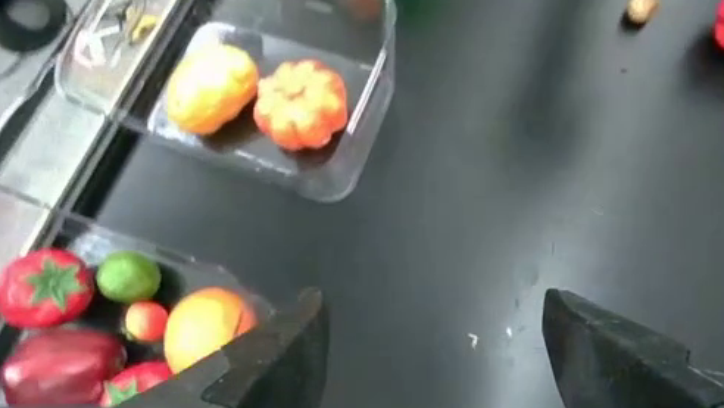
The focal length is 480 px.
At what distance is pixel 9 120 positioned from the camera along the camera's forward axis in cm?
163.6

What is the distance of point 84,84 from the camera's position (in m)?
0.426

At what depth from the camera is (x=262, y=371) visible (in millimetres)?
67

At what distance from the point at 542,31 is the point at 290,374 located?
47.7cm

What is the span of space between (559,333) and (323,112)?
34.8 centimetres

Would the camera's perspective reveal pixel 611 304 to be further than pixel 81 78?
No

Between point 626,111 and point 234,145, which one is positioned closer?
point 626,111

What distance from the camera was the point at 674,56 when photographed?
43.7 centimetres

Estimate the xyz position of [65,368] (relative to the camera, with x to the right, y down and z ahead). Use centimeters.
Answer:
(-23.2, 13.0, 38.3)

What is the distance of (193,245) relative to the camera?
461 millimetres

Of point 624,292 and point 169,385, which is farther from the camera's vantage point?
point 624,292

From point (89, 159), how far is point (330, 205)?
9.63 inches

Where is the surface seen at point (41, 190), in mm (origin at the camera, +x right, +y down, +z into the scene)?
(-302, -12, 471)

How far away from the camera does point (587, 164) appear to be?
16.54 inches

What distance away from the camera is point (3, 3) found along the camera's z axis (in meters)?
1.677

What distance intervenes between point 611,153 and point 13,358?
53.0cm

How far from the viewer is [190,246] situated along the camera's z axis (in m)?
0.462
